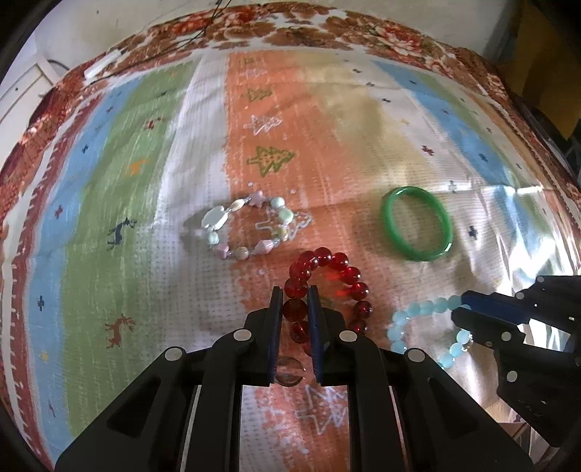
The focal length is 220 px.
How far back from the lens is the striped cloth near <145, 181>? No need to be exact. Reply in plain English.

From the viewpoint of this photo, the striped cloth near <145, 181> is 17 cm away.

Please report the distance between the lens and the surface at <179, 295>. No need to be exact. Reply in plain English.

Relative to the camera, the surface at <179, 295> sits at a depth of 14 cm.

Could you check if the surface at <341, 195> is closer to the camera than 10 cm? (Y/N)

N.

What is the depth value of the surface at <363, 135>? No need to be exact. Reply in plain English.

The estimated depth of the surface at <363, 135> from the camera is 22 cm.

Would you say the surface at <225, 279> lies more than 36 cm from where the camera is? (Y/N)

N.

